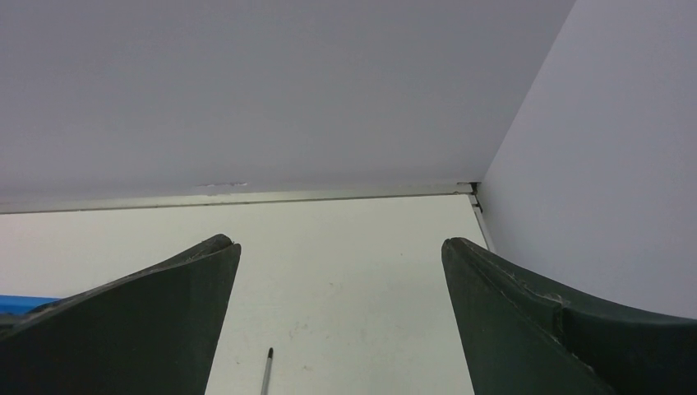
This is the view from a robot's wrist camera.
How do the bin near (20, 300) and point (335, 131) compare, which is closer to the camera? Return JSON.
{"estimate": "bin near (20, 300)"}
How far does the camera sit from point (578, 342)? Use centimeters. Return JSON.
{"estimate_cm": 6.4}
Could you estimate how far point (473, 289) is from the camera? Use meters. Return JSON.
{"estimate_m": 0.116}
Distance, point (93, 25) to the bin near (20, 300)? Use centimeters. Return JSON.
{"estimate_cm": 33.4}
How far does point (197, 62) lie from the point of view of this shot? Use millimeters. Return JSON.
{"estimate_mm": 461}
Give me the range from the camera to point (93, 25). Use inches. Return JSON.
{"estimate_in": 16.3}
